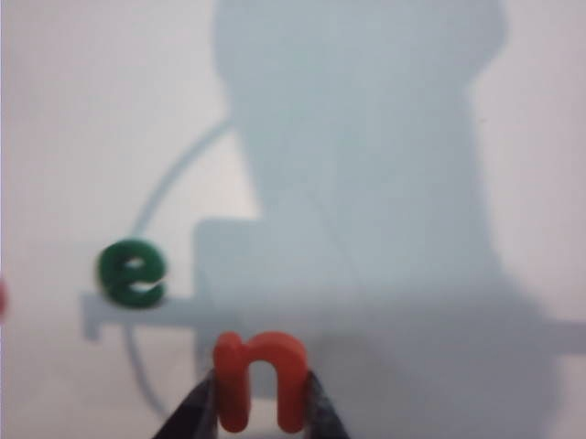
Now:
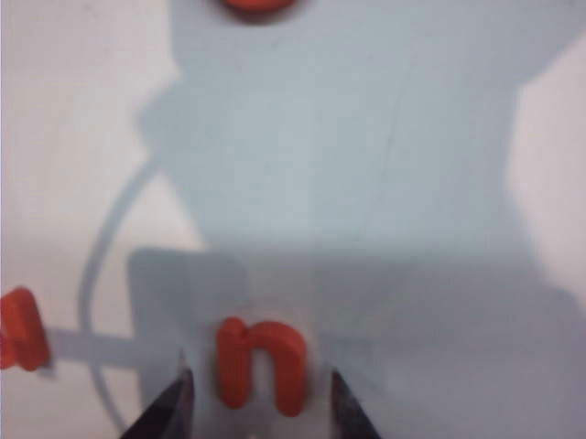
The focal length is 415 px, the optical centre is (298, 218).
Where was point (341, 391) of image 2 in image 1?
on the gripper
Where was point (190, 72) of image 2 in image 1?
out of view
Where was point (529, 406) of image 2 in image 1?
out of view
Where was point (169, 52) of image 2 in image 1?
out of view
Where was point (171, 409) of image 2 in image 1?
on the gripper
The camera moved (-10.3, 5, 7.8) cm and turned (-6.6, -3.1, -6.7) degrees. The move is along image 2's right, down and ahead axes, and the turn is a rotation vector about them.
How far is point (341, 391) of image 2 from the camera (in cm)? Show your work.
Match in image 1: it moves with the camera, so can't triangulate
Estimated depth: about 8.7 cm
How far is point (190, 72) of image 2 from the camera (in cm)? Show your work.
Match in image 1: out of view, so can't triangulate
Estimated depth: about 9.0 cm
